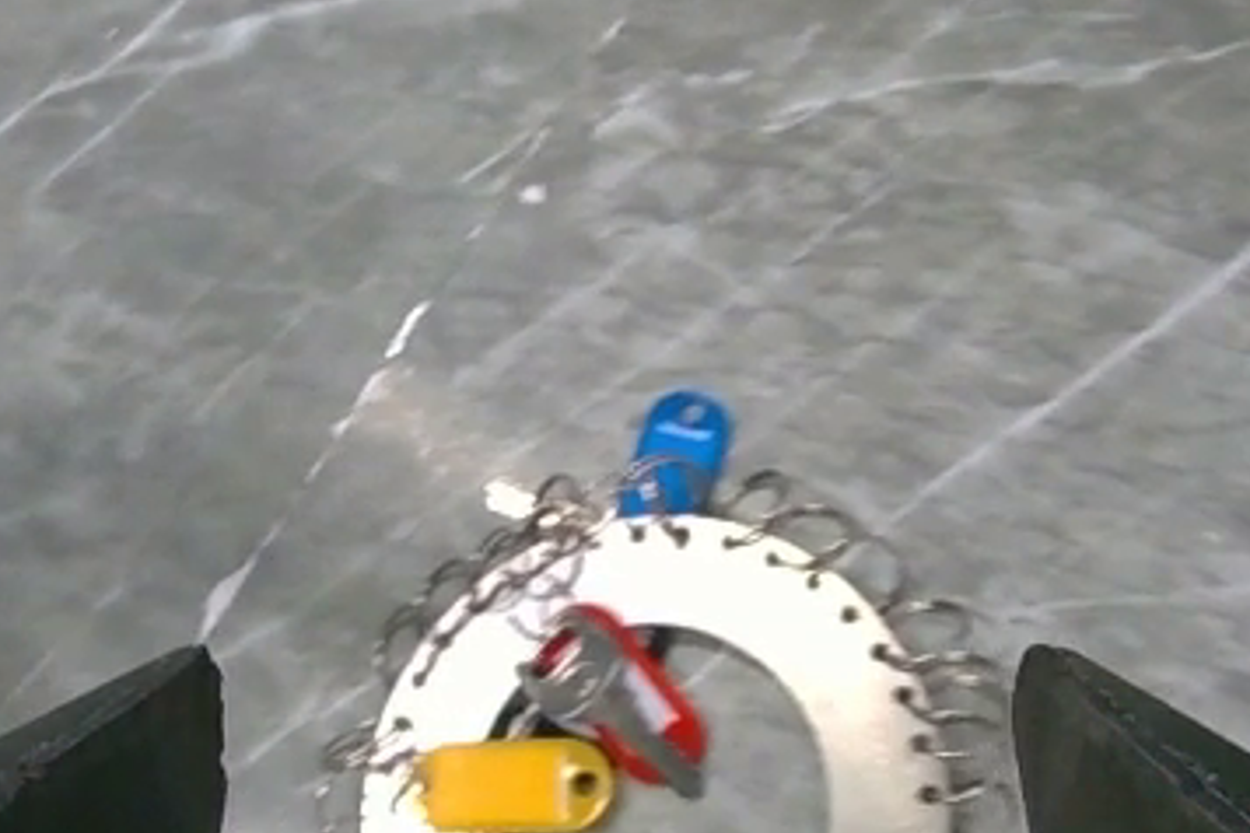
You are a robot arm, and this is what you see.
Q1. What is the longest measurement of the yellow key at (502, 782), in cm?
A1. I'd say 4.5 cm.

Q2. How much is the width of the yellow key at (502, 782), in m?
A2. My estimate is 0.021 m.

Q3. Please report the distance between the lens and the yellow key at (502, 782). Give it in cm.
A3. Maybe 32.5 cm.

